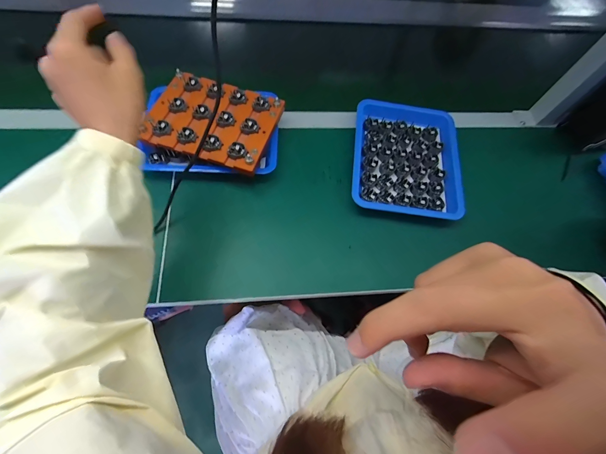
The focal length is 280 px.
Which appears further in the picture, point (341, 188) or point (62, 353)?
point (341, 188)

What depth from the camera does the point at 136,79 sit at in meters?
0.262

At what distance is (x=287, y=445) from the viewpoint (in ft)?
0.715

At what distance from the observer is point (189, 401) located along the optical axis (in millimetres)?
896

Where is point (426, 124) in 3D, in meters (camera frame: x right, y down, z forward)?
(0.224, -0.186, 0.515)

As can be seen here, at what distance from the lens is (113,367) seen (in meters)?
0.239

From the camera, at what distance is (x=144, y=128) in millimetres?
424

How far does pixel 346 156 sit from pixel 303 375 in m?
0.366

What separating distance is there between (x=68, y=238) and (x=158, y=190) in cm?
23.4

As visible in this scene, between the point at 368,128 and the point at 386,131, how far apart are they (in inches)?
1.23

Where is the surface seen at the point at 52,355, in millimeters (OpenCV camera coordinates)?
(-187, 97, 213)

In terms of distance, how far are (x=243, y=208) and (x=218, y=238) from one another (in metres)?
0.067

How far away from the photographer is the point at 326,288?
1.537ft

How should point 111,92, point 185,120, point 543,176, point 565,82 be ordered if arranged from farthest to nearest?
point 543,176 > point 565,82 > point 185,120 > point 111,92

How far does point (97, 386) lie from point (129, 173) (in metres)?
0.176

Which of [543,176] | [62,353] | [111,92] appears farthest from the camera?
[543,176]

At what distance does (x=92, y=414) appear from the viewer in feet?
0.647

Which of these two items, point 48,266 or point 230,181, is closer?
point 48,266

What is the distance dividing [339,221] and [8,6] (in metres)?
1.509

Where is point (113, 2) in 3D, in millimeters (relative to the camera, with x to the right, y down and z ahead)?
(-731, -864, 1095)

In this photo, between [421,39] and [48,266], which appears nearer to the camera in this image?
[48,266]

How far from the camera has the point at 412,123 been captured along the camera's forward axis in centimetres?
50.5

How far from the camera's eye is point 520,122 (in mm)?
580
